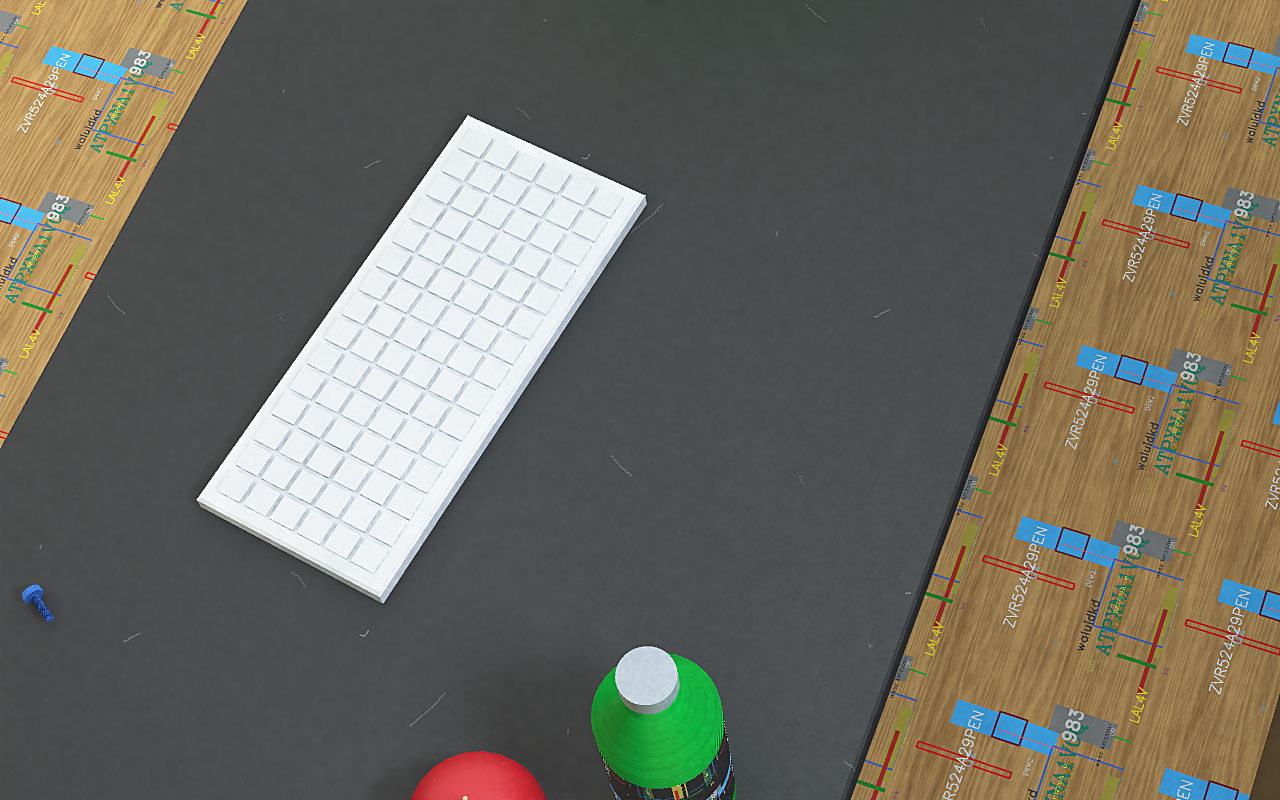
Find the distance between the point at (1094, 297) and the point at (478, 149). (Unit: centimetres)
89

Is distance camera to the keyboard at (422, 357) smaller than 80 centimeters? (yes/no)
No.

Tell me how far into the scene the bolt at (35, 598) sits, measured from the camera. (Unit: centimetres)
139

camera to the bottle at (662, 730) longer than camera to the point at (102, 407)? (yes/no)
No.

